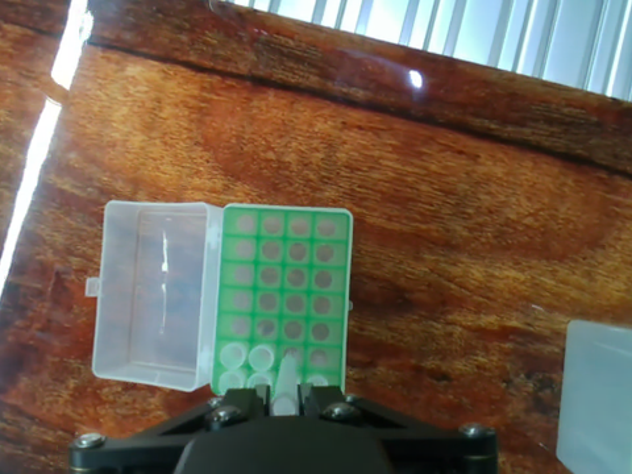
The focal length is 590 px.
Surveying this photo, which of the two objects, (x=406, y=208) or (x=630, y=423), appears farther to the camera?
(x=406, y=208)

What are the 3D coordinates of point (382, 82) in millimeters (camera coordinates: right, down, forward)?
(59, -136, 526)

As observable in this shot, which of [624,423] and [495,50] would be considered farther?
[495,50]

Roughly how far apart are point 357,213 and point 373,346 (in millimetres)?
116

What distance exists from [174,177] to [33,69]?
16.0 cm

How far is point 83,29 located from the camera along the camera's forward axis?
1.725 ft

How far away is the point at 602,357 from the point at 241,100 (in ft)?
1.165

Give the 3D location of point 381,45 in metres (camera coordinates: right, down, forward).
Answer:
(0.057, -0.169, 0.527)

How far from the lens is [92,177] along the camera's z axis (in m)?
0.521

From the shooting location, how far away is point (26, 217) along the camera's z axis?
51.9 cm

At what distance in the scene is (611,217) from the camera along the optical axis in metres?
0.524

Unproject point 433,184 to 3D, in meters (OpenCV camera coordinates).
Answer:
(0.103, -0.045, 0.523)

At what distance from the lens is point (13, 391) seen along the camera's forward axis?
51.4 cm

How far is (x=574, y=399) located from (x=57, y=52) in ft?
1.743

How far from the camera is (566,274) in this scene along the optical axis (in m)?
0.521

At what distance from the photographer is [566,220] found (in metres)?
0.523

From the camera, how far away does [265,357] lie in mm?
377

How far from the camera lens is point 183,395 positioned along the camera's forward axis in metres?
0.516

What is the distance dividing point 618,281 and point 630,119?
0.461 feet

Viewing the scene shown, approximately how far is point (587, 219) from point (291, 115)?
0.271 metres
